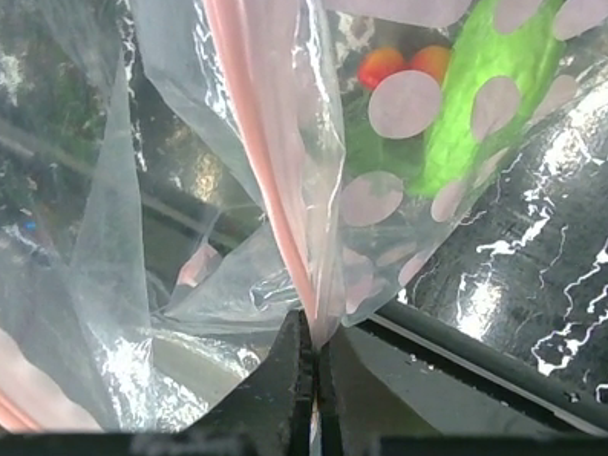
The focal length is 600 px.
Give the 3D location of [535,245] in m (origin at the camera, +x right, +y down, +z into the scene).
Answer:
(0.136, 0.010, 0.349)

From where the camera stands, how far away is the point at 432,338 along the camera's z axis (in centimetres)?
42.9

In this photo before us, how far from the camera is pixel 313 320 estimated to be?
0.431ft

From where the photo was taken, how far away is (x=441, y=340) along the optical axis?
42.4 cm

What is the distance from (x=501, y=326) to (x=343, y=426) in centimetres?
33.9

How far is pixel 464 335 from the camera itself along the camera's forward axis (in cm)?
41.2

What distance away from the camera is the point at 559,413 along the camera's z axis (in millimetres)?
409

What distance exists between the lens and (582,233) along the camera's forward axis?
0.330 metres

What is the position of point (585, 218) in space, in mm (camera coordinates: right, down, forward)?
(155, -5, 324)

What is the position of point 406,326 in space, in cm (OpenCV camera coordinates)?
(7.5, 7.3, 43.7)

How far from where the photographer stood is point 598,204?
317 millimetres

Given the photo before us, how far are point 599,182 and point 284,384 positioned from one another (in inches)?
10.70

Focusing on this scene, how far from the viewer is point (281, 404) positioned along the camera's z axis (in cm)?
8.8

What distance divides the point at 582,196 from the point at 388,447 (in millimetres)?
320

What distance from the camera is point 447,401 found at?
0.449 m

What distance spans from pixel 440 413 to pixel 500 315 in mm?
115
